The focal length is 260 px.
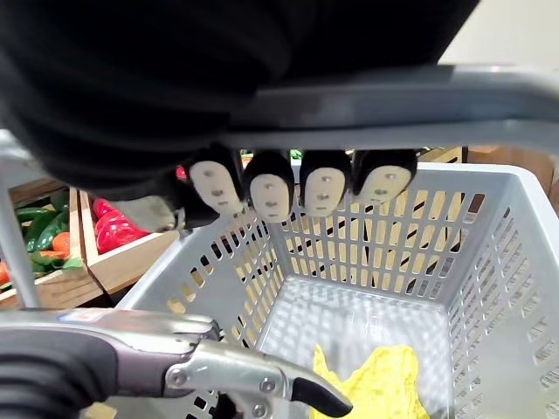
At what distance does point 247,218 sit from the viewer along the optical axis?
30.6cm

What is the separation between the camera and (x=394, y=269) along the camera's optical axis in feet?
1.04

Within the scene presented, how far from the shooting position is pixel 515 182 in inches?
8.21

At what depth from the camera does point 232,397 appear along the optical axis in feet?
0.36

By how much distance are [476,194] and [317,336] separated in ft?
0.76

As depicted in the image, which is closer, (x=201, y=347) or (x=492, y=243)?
(x=201, y=347)

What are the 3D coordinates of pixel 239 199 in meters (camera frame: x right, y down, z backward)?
(-0.012, -0.007, -0.093)

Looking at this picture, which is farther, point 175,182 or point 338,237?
point 338,237

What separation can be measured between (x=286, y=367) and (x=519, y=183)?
0.23 meters

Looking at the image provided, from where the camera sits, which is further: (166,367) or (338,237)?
(338,237)

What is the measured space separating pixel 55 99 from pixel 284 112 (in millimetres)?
46

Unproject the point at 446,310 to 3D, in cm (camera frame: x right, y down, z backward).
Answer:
(20.8, 10.8, -31.2)

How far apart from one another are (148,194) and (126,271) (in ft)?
1.29

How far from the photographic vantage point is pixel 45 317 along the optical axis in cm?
11.1

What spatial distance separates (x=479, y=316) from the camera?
0.761 ft

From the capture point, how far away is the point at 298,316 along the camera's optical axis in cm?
35.3

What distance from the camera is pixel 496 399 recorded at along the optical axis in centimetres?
17.1

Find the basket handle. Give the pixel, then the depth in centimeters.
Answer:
[410, 108], 5.9 centimeters
